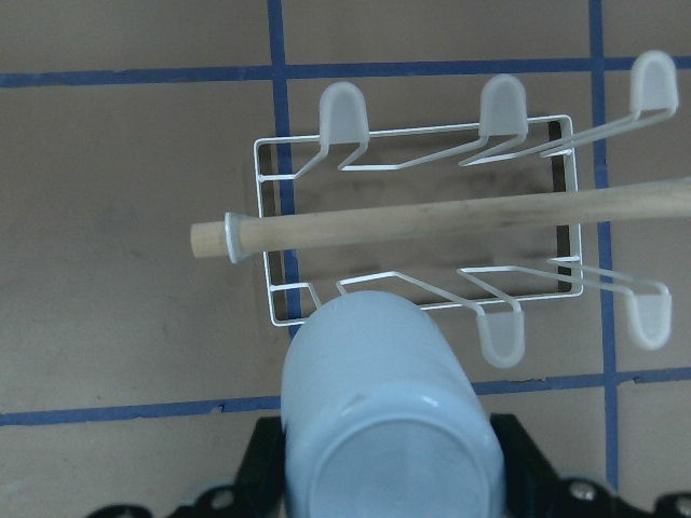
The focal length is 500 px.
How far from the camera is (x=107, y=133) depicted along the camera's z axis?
354 millimetres

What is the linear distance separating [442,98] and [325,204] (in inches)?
4.54

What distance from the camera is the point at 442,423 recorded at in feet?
0.45

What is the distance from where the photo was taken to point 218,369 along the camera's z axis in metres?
0.37

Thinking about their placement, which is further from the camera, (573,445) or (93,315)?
(573,445)

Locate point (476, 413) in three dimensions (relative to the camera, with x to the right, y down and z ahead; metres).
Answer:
(0.036, 0.044, 0.142)

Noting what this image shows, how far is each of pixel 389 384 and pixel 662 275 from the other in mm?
338

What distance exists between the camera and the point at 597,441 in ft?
1.28

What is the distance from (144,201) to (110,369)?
0.407 ft

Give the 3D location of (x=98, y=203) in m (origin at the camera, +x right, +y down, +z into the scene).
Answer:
(-0.177, -0.040, 0.357)

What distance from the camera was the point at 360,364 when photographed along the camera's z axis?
151 millimetres

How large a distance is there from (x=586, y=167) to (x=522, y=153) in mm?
53

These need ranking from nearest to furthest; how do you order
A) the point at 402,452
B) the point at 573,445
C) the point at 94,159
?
the point at 402,452
the point at 94,159
the point at 573,445

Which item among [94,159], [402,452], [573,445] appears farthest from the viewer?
[573,445]

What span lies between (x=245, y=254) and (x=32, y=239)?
9.64 inches

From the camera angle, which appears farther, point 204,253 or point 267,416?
point 267,416

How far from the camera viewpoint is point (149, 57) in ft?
1.16

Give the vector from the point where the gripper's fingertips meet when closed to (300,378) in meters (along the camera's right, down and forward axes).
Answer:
(-0.027, -0.019, 0.003)

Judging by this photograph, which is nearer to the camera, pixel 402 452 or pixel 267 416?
pixel 402 452

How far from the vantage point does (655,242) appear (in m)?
0.38

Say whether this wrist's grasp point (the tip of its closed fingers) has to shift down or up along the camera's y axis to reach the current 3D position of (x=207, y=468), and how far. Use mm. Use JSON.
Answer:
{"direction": "down", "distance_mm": 98}

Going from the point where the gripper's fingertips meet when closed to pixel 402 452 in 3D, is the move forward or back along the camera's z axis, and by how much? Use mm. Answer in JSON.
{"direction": "back", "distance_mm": 25}

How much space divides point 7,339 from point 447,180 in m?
0.34

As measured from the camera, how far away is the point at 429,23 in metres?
0.36

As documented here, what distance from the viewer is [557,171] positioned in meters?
0.38

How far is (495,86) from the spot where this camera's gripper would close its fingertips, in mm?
147

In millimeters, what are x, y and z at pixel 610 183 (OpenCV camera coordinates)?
(199, -57, 381)
